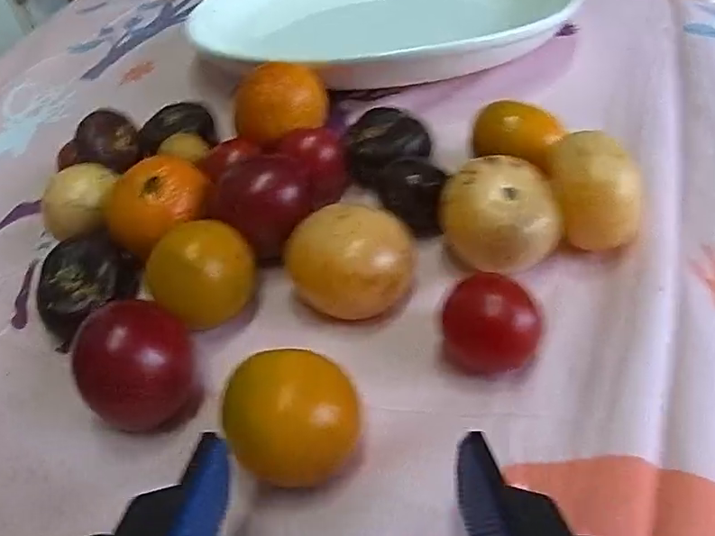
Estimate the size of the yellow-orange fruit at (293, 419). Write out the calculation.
Real size ~ 3.7 cm
Endpoints: (221, 419), (362, 419)
Size in the image = 362 - 221 = 141 px
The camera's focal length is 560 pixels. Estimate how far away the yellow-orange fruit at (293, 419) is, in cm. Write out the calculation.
Distance from the camera = focal length * real size / size in the image = 560 * 3.7 / 141 = 14.7 cm
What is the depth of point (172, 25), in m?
0.42
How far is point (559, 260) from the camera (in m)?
0.19
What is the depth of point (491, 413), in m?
0.15
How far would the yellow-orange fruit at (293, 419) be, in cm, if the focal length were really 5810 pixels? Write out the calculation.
Distance from the camera = focal length * real size / size in the image = 5810 * 3.7 / 141 = 152.5 cm
